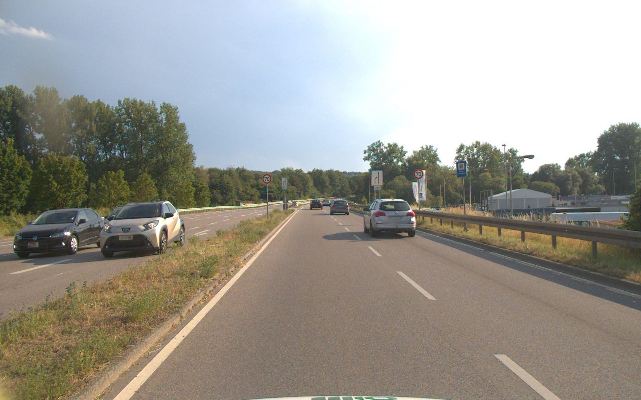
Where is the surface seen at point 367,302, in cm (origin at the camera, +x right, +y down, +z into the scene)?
(62, 151, 805)

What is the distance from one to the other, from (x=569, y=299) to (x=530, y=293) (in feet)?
2.17

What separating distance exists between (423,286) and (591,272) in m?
3.57

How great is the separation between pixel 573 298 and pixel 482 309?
1947mm

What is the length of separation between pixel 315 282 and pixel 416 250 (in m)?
6.71

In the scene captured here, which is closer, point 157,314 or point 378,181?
point 157,314

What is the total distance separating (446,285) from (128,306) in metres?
5.57

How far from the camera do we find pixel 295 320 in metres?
6.89

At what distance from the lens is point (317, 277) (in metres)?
10.6

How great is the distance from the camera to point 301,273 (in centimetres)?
1117

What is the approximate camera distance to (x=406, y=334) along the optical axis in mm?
6171

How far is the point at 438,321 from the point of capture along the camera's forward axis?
6.85 meters

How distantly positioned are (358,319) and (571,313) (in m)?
2.88

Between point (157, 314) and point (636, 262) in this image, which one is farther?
point (636, 262)

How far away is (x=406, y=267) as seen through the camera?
12151 mm

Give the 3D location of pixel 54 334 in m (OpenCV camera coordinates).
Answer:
(-2.83, 1.37, 5.63)

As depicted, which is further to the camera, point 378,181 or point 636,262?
point 378,181

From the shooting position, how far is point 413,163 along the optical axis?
33.1 metres

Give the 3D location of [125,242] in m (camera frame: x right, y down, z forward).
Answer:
(-5.56, 1.22, 14.98)

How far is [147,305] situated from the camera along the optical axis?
6.20 meters

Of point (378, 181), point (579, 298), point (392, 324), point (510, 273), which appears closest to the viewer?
point (392, 324)

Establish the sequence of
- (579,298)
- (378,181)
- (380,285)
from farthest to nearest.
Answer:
1. (378,181)
2. (380,285)
3. (579,298)

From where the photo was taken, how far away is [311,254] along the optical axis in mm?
15025
